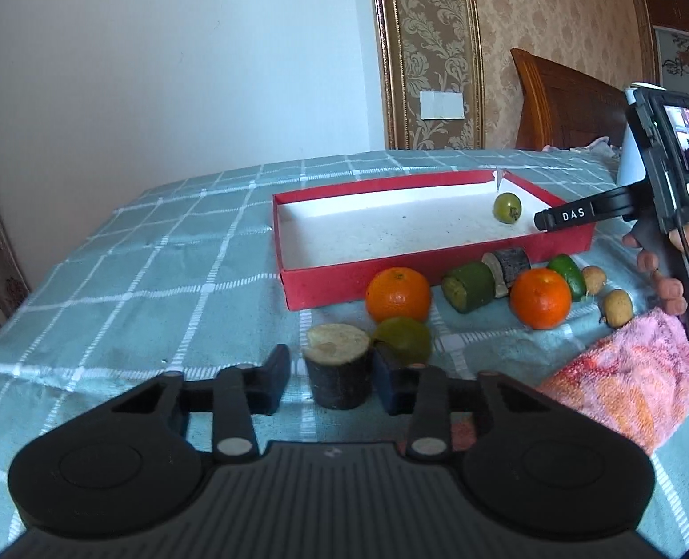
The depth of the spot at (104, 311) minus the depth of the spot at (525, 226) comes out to -8.5 cm.
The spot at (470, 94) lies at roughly 92.2 cm from the camera.
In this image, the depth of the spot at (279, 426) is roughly 15.7 cm.
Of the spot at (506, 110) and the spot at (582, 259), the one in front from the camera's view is the spot at (582, 259).
